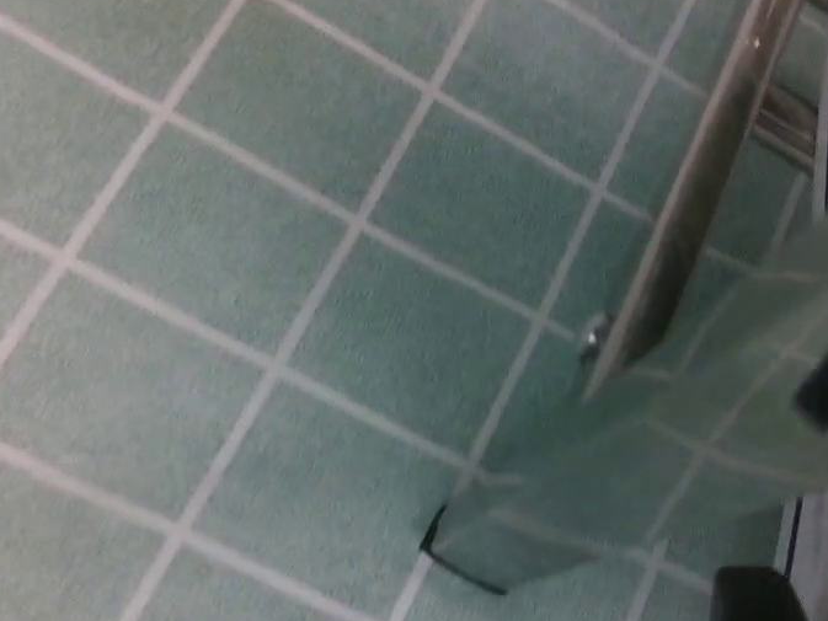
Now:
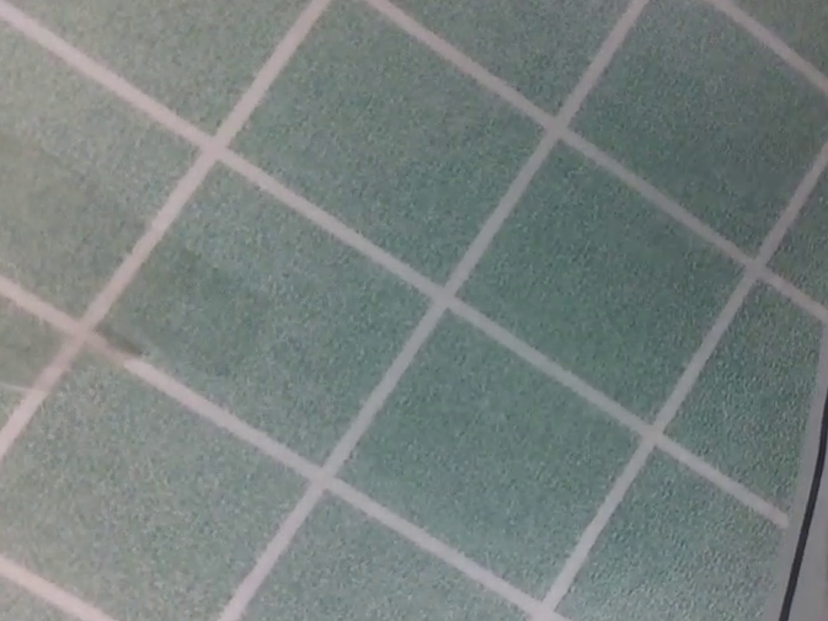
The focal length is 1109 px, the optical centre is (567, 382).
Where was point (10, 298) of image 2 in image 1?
out of view
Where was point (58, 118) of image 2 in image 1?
out of view
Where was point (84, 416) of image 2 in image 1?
out of view
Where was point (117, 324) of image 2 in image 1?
out of view
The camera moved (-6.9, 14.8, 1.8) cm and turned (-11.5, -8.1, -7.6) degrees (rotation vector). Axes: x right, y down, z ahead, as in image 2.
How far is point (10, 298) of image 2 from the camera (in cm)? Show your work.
Match in image 1: out of view, so can't triangulate
Depth by eye ≈ 18.8 cm
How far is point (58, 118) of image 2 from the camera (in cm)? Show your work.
Match in image 1: out of view, so can't triangulate
Depth by eye ≈ 19.2 cm
